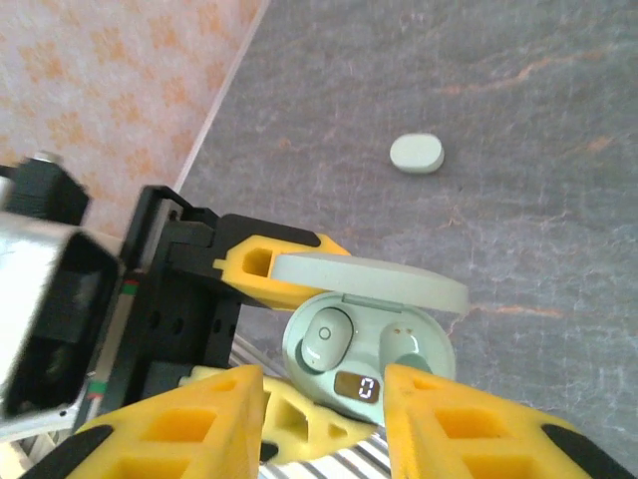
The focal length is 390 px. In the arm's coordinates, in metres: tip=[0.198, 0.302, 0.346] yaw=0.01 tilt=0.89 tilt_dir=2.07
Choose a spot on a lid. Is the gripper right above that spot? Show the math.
Lid: pixel (351, 274)
Where the gripper would land: (497, 363)
Gap right in the image ≈ 0.005 m (measured in the arm's xy plane; from this camera angle, the point appears left of the landing spot)
Gap up in the image ≈ 0.027 m
Image right, in the arm's axes = (cos(yaw), sin(yaw)) = (cos(0.01), sin(0.01)) = (1.000, 0.010)
Image up, in the arm's axes = (-sin(yaw), cos(yaw)) = (-0.010, 1.000)
Move = gap right × image right + gap up × image up = 0.005 × (1.000, 0.010) + 0.027 × (-0.010, 1.000) = (0.005, 0.027) m
New position = tip + move = (0.198, 0.302) + (0.005, 0.027) = (0.203, 0.329) m
Distance to move = √(0.005² + 0.027²) = 0.027 m
Lined up (within 0.02 m)? 0.027 ≥ 0.02, so no
